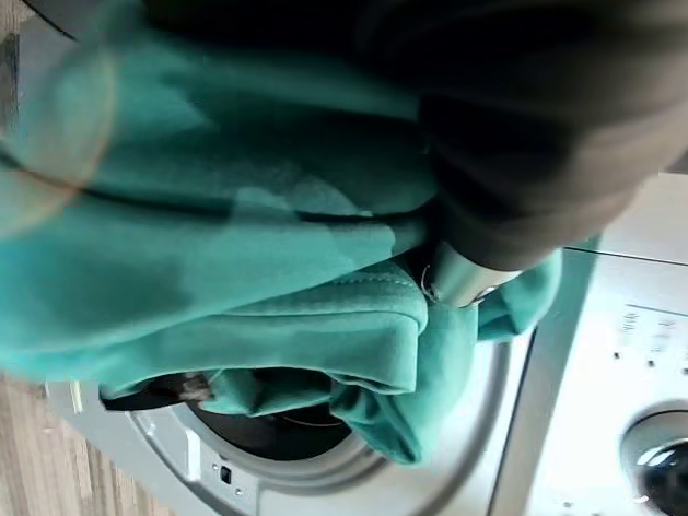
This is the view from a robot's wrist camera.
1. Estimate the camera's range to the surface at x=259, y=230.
I'd say 8.6 cm.
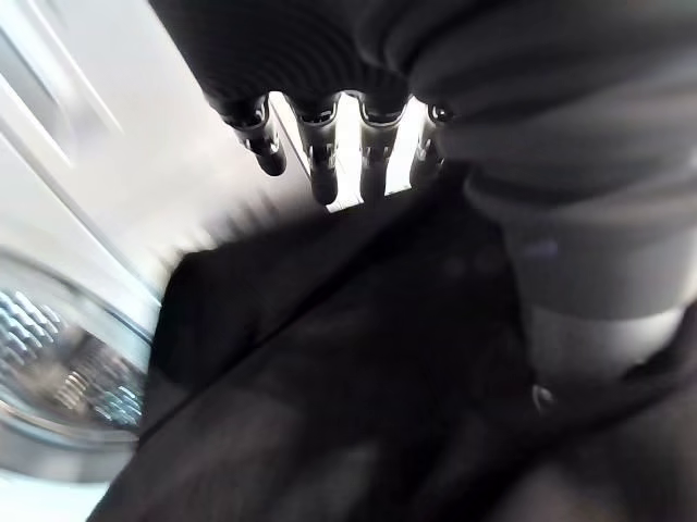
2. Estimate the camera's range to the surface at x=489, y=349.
I'd say 11.1 cm.
